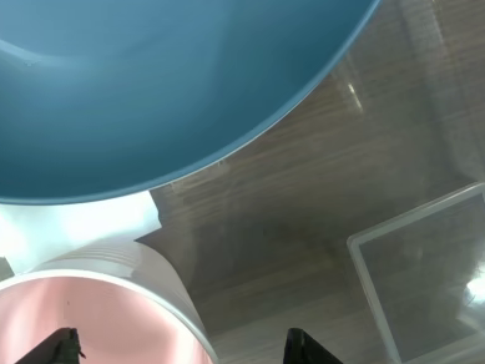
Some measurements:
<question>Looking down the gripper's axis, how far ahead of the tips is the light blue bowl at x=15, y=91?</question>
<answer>around 0.080 m</answer>
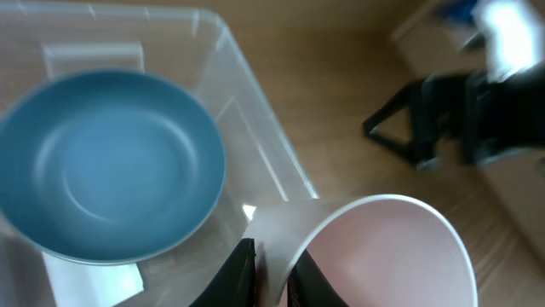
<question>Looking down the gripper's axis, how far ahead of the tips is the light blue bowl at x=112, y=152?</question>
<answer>around 0.204 m</answer>
